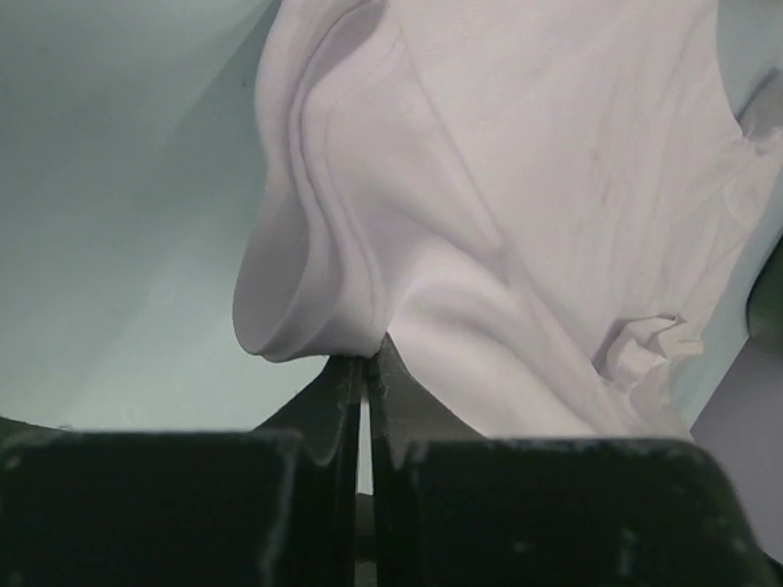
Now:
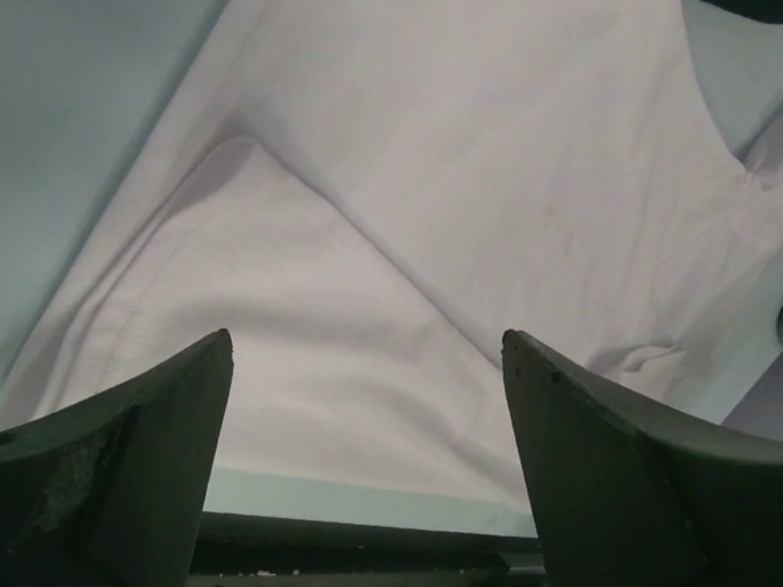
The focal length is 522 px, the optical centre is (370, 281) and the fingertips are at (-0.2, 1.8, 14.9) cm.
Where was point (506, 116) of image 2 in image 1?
[573, 45]
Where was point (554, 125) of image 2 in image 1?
[607, 63]
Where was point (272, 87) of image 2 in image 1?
out of view
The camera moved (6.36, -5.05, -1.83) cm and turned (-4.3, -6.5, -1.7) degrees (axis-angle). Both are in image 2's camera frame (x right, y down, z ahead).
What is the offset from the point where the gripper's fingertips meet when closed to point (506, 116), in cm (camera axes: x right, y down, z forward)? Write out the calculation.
Match in image 1: (573, 45)
Lens distortion: small
Corrected for the turn = (573, 45) rotated by (4.3, 6.5, 1.7) degrees = (663, -11)
Shift in x = 663 - 506 = 157 px
Pixels from centre = 663 - 370 = 293 px
Depth = (focal length × move right - pixels from centre × move ahead) / shift = (522 × 6.36 - 293 × (-1.83)) / 157 = (3319.92 - (-536.19)) / 157 = 3856.11 / 157 = 24.6 cm
Right of the camera = (x - centre x) × depth / focal length = (506 - 370) × 24.6 / 522 = 6.4 cm
Down from the camera = (y - centre y) × depth / focal length = (116 - 281) × 24.6 / 522 = -7.8 cm
Offset = (right, down, depth) - fingertips = (6.4, -7.8, 24.6) - (-0.2, 1.8, 14.9) = (6.6, -9.6, 9.7) cm
Between the fingers? no
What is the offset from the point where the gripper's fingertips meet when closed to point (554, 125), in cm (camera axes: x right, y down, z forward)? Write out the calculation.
Match in image 1: (607, 63)
Lens distortion: small
Corrected for the turn = (607, 63) rotated by (4.3, 6.5, 1.7) degrees = (701, 8)
Shift in x = 701 - 554 = 147 px
Pixels from centre = 701 - 370 = 331 px
Depth = (focal length × move right - pixels from centre × move ahead) / shift = (522 × 6.36 - 331 × (-1.83)) / 147 = (3319.92 - (-605.73)) / 147 = 3925.65 / 147 = 26.7 cm
Right of the camera = (x - centre x) × depth / focal length = (554 - 370) × 26.7 / 522 = 9.4 cm
Down from the camera = (y - centre y) × depth / focal length = (125 - 281) × 26.7 / 522 = -8.0 cm
Offset = (right, down, depth) - fingertips = (9.4, -8.0, 26.7) - (-0.2, 1.8, 14.9) = (9.6, -9.8, 11.8) cm
Between the fingers? no
